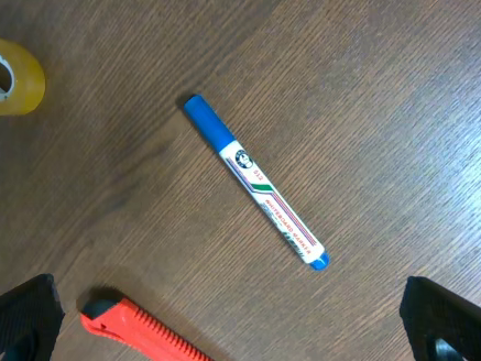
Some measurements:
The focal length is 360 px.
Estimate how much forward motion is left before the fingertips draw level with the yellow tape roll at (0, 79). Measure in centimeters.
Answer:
19.1 centimeters
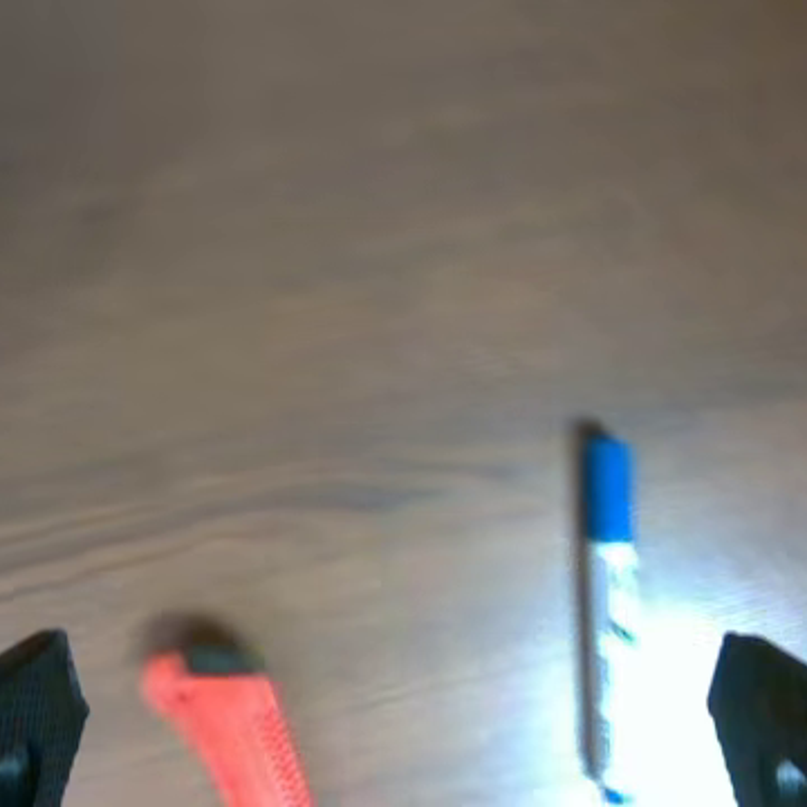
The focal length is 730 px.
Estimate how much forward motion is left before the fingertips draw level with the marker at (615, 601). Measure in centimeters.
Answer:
14.3 centimeters
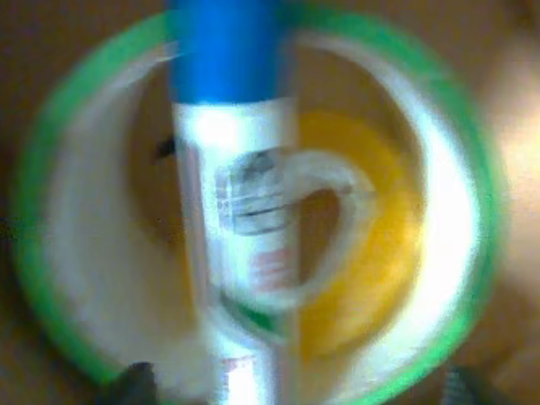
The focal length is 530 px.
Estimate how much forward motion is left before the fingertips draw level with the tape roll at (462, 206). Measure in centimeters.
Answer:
2.4 centimeters
